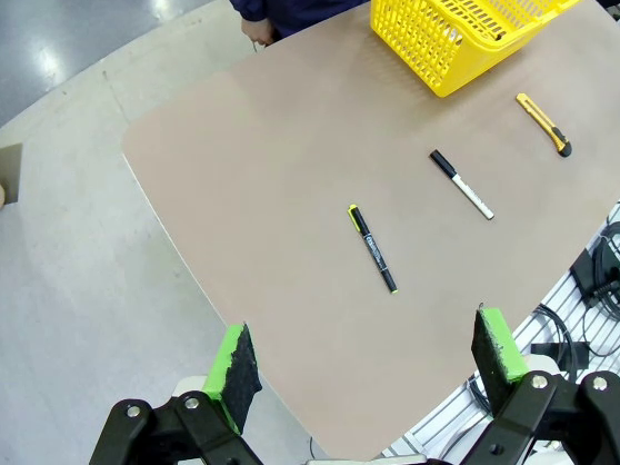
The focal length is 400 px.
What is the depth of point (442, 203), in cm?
58.6
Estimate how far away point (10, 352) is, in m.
1.116
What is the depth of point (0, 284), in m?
1.191
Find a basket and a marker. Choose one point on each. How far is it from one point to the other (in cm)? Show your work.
Basket: pixel (471, 0), depth ≈ 74.1 cm
Marker: pixel (460, 184), depth ≈ 59.4 cm
Offset in the image plane ≈ 40.7 cm
Depth offset = 74.1 - 59.4 = 14.7 cm
Straight-line distance = sqrt(offset in the image plane^2 + depth offset^2) = sqrt(40.7^2 + 14.7^2) = 43.3 cm
